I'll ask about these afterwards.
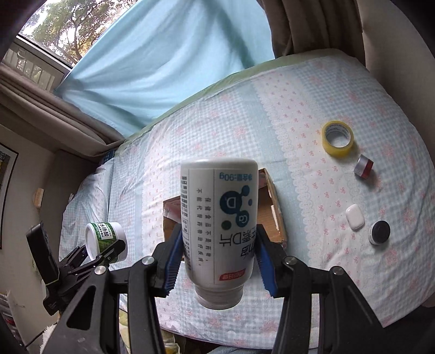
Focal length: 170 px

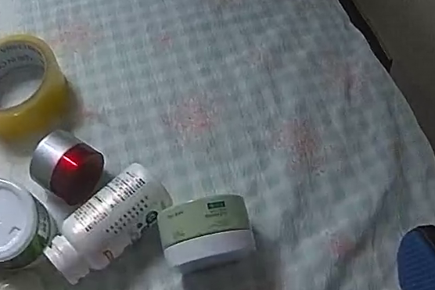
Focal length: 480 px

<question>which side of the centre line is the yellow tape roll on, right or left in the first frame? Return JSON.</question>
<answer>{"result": "right"}</answer>
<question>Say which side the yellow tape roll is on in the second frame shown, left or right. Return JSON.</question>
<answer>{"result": "left"}</answer>
